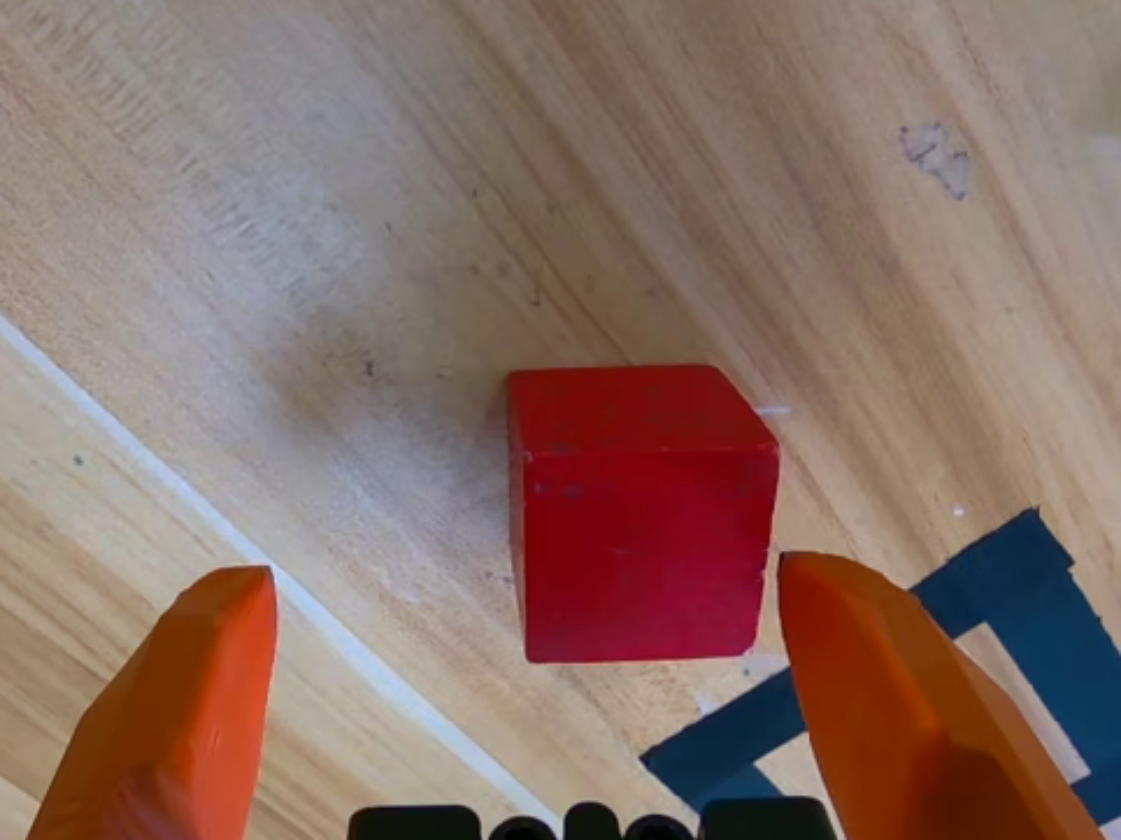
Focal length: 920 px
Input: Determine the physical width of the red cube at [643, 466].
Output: 0.041 m.
